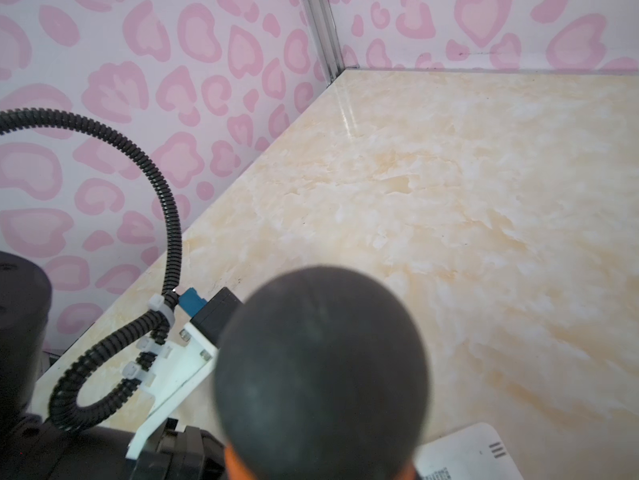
Q1. Tell me how far into the scene point (109, 70) sits, measured from the camera.
A1. 0.368 m

Q2. Length of the straight line joining point (420, 220) and point (137, 88)?
A2. 0.435 m

Q3. please estimate depth for point (28, 48)
A3. 0.314 m

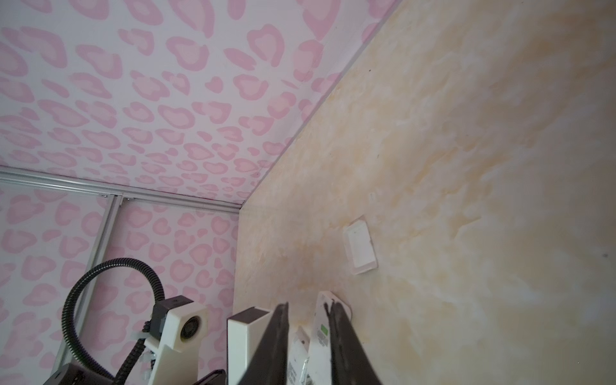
Q4. Tell me how far into the scene point (155, 154) sits, measured from the camera.
A4. 0.595 m

Q5. Length of the straight line joining point (481, 274) and point (405, 233)?
A5. 0.069 m

Q6. please estimate depth for point (407, 41)
A6. 0.260 m

